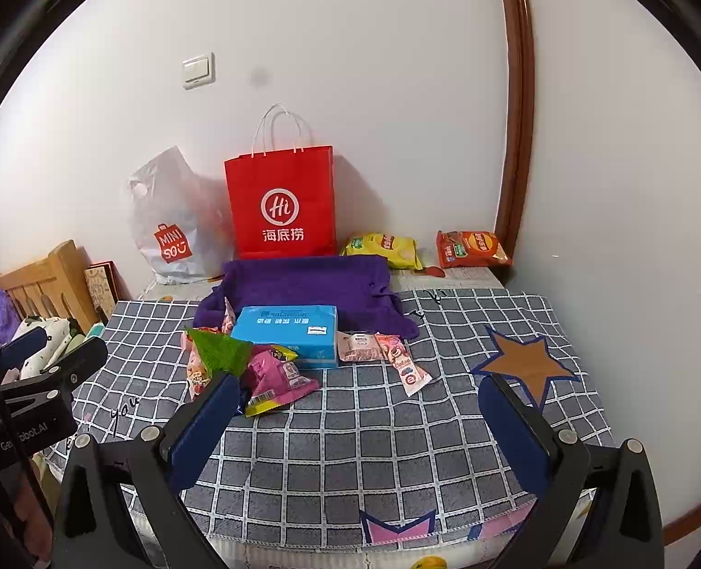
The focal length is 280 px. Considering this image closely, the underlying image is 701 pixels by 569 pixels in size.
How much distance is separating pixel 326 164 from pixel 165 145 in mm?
464

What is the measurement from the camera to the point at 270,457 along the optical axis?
272mm

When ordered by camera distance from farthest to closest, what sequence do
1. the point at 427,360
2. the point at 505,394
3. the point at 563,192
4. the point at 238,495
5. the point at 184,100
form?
the point at 184,100 > the point at 563,192 > the point at 427,360 > the point at 238,495 > the point at 505,394

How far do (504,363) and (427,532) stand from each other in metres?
0.274

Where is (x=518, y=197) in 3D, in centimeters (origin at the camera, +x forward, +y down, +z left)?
(63.2, -23.8, -44.5)

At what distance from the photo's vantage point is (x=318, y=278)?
0.603m

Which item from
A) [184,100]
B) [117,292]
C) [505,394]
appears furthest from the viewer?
[117,292]

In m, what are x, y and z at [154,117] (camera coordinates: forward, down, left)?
(0.513, -0.447, 0.519)

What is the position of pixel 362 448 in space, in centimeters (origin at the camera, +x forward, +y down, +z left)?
(28.2, 18.5, -1.3)

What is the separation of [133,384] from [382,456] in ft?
1.329

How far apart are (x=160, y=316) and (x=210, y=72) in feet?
1.910

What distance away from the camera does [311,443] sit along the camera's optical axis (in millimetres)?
288

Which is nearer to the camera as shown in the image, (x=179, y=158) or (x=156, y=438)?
(x=156, y=438)

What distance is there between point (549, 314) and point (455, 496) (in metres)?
0.446

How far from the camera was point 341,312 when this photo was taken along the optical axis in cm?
45.6

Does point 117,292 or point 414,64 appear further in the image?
point 117,292

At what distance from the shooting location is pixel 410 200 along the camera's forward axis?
0.692 meters

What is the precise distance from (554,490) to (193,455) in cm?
10.0

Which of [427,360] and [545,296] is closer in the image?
[427,360]

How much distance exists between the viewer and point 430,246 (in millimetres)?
757

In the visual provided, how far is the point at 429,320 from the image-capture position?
47.9 centimetres

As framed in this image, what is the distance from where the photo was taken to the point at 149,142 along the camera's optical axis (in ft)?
1.800

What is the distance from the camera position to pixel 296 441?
289 mm
